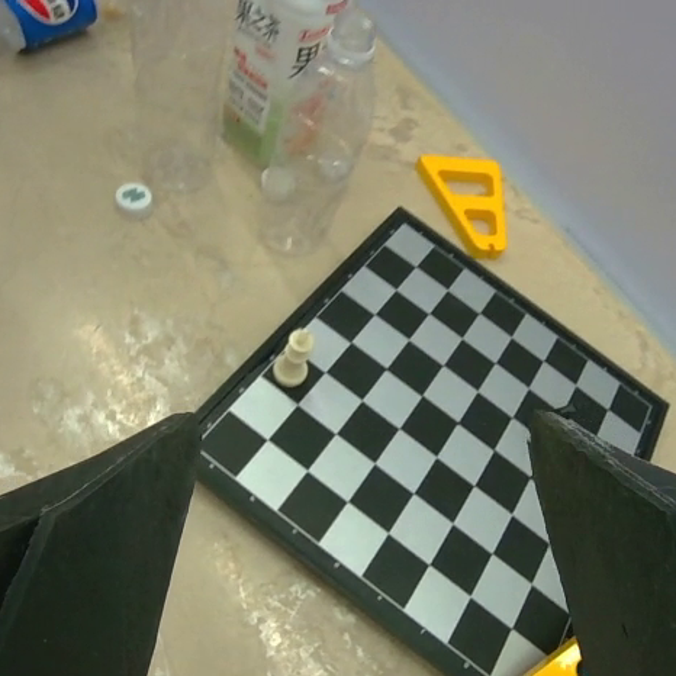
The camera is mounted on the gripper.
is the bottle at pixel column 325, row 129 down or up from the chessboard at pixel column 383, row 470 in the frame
up
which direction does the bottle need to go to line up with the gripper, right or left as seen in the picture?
right
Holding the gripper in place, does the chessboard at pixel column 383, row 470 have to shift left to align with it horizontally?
yes
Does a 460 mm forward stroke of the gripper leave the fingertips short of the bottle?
no
